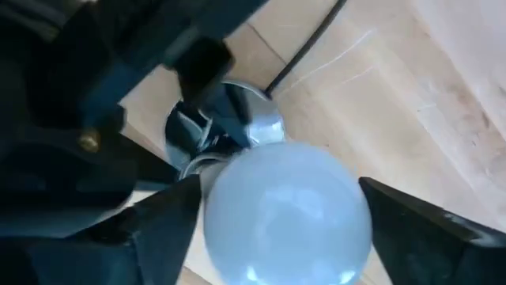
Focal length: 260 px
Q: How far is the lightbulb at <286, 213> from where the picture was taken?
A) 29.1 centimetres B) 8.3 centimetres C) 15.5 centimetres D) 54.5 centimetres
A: B
